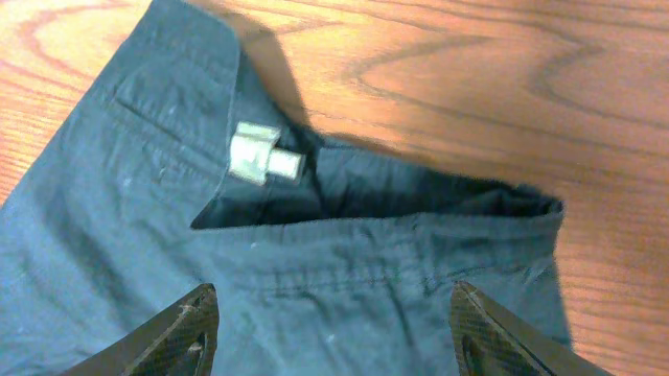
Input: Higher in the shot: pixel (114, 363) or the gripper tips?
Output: In the shot, the gripper tips appear higher than pixel (114, 363).
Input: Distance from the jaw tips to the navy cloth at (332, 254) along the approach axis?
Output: About 11.9 cm along the axis.
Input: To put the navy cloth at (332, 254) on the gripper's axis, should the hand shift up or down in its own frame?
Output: The gripper should go down.
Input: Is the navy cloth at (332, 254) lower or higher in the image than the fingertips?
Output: In the image, the navy cloth at (332, 254) appears higher than the fingertips.
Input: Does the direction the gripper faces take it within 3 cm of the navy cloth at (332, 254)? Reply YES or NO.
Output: NO
